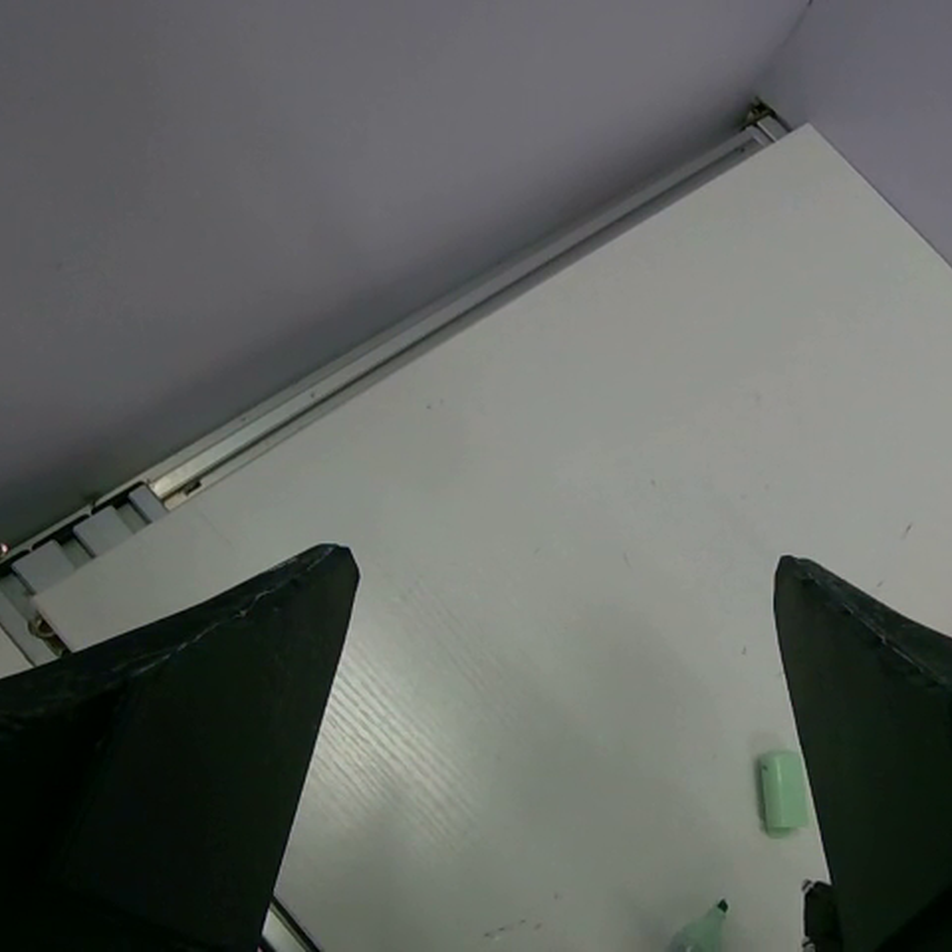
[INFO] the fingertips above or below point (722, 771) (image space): Above.
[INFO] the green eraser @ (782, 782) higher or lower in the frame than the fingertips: Lower.
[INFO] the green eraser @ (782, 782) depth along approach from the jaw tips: 6.2cm.
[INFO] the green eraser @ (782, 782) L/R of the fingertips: Right.
